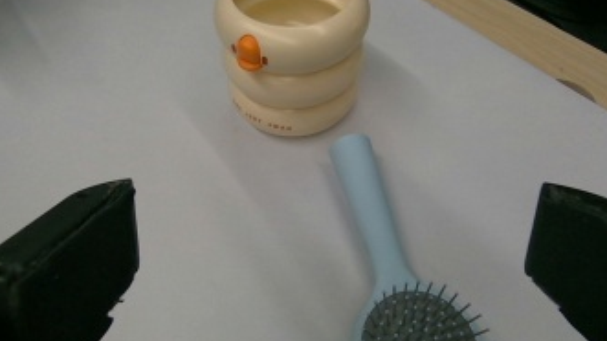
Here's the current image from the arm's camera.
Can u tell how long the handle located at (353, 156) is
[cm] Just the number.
10.0
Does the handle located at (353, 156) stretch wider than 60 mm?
no
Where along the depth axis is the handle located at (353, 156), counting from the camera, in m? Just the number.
0.272
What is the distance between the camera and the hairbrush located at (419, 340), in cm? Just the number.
20.7
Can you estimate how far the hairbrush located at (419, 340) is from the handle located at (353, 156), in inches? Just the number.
4.7
